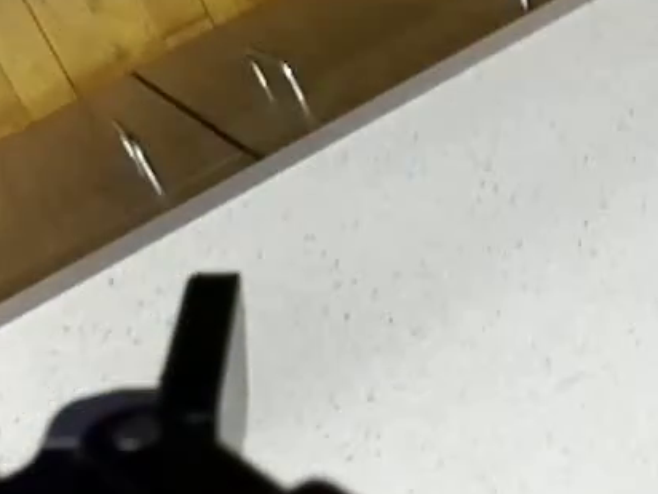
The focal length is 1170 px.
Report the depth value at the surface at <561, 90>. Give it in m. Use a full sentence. In camera coordinates, the surface at <561, 90> has a depth of 0.526 m.
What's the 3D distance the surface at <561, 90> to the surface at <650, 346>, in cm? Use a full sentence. In the real scene, the surface at <561, 90> and the surface at <650, 346> are separated by 13.7 cm, point to point.
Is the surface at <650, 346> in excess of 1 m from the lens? no
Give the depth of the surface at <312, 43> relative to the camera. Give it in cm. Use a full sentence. From where the picture was taken, the surface at <312, 43> is about 90.4 cm away.
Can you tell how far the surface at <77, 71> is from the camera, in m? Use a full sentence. Measured from the camera, the surface at <77, 71> is 1.307 m away.
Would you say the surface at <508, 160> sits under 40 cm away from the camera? no
